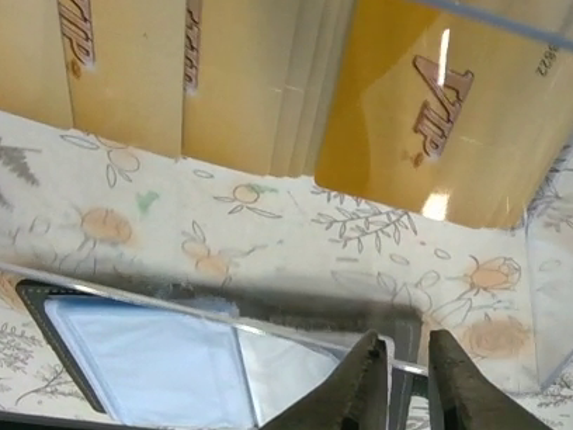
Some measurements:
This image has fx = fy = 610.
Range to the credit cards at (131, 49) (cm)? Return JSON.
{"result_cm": 16}
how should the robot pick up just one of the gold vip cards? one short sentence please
slide the top card off the overlapping ones and pinch it gently by its edge so it doesn't bend or drag the others along.
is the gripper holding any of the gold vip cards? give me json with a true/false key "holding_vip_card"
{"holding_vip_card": false}
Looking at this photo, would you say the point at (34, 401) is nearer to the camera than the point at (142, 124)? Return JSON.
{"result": false}
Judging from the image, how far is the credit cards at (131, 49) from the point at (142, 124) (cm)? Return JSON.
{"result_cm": 2}
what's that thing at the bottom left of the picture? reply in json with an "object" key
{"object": "dark stitched-edge case with pale blue and white sheets in it"}
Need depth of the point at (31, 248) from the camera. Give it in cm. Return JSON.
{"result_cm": 25}
